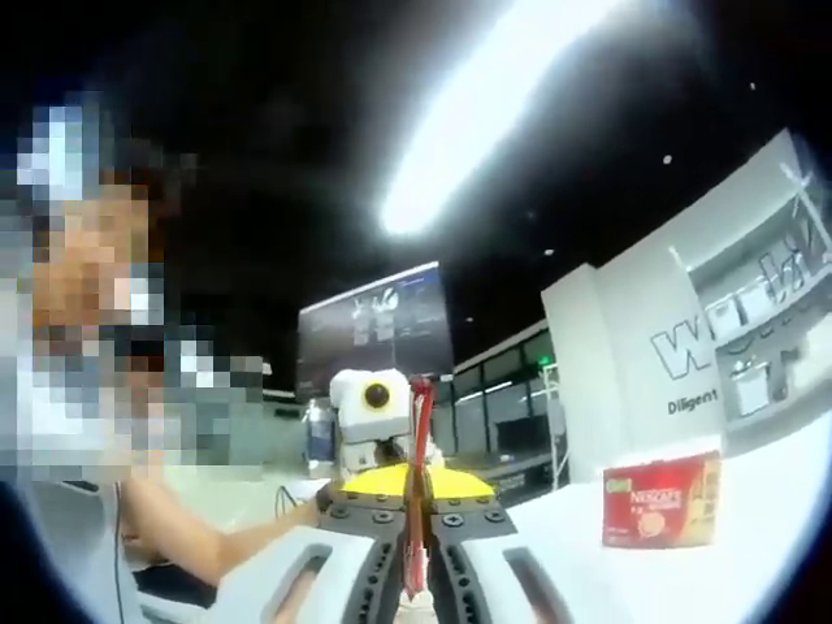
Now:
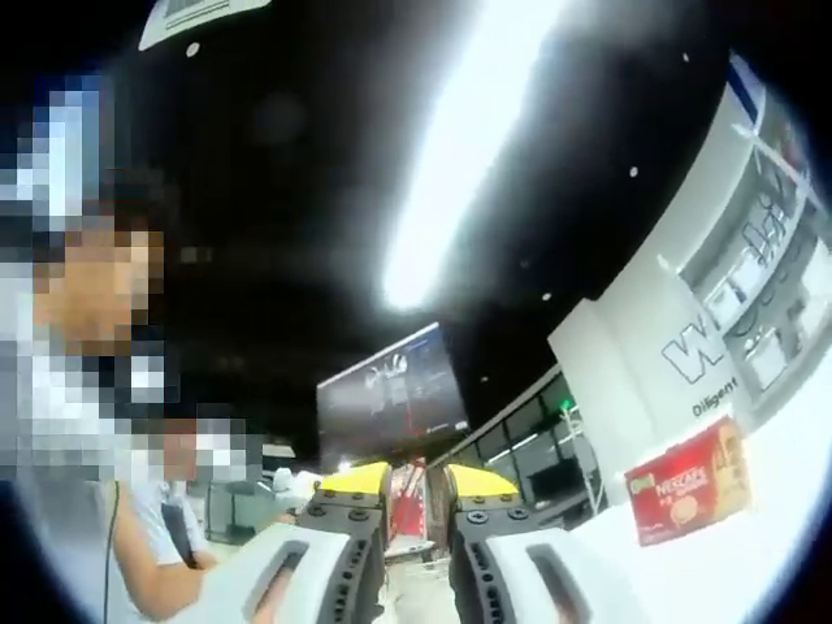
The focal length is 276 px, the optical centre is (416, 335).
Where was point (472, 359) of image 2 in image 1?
[460, 298]
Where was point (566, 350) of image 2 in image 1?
[557, 309]
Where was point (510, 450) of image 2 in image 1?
[482, 392]
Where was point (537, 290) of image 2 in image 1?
[540, 245]
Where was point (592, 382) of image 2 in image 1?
[576, 347]
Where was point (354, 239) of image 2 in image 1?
[359, 160]
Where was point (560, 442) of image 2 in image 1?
[533, 395]
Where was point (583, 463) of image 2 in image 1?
[552, 424]
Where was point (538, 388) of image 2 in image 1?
[522, 338]
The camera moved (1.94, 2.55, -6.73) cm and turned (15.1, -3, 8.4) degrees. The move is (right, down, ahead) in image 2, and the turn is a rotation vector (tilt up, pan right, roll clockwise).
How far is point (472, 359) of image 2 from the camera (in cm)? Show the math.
Match in image 1: (460, 298)
Lens distortion: small
Without the rotation = (460, 298) rotated by (-15.1, 3, -8.4) degrees = (474, 364)
Shift in y = 364 - 359 = 5 px, too small to triangulate
Depth by eye ≈ 321.6 cm
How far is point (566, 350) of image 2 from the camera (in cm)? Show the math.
Match in image 1: (557, 309)
Lens distortion: too large to triangulate
Depth by eye ≈ 277.6 cm
